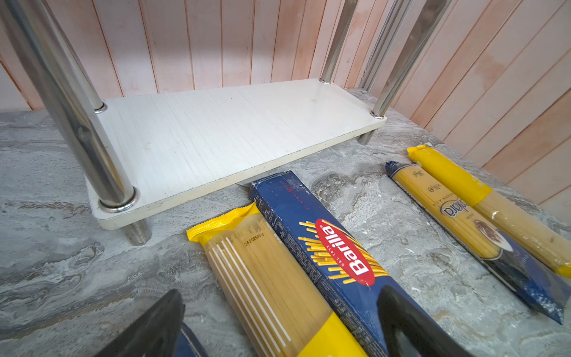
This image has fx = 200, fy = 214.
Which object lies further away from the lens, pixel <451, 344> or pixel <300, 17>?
pixel <300, 17>

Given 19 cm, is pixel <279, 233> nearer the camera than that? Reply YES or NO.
NO.

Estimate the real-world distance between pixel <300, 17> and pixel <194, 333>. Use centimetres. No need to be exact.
63

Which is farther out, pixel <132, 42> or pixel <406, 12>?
pixel <406, 12>

